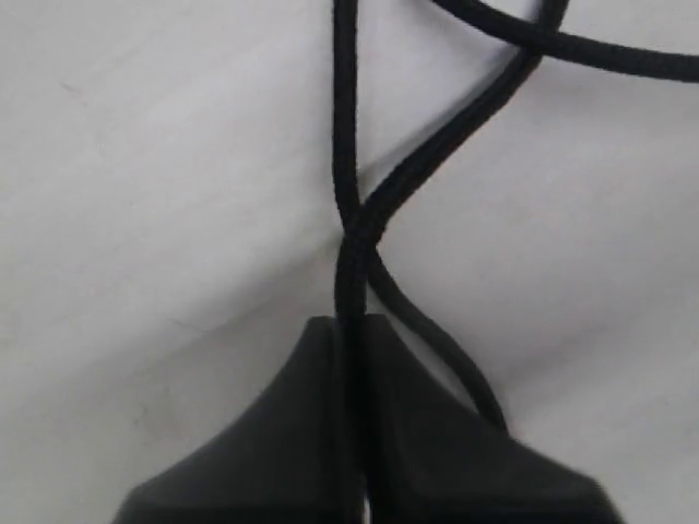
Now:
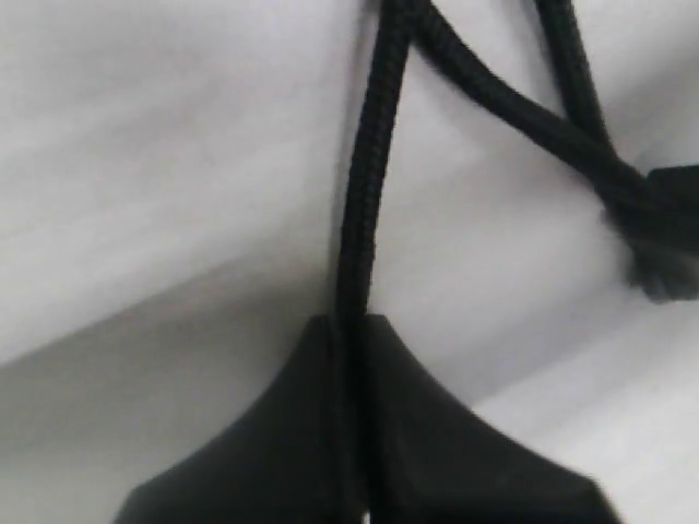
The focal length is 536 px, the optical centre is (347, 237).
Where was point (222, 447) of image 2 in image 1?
on the gripper
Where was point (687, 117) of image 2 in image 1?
out of view
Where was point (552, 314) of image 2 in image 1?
out of view
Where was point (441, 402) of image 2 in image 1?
on the gripper
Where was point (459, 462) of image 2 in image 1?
on the gripper
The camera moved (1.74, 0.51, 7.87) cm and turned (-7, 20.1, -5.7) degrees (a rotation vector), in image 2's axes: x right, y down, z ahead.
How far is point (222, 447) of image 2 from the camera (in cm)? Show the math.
In image 1: it moves with the camera, so can't triangulate
Estimated depth ≈ 6.8 cm
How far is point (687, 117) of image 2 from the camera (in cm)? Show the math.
In image 1: out of view, so can't triangulate
Estimated depth ≈ 12.8 cm
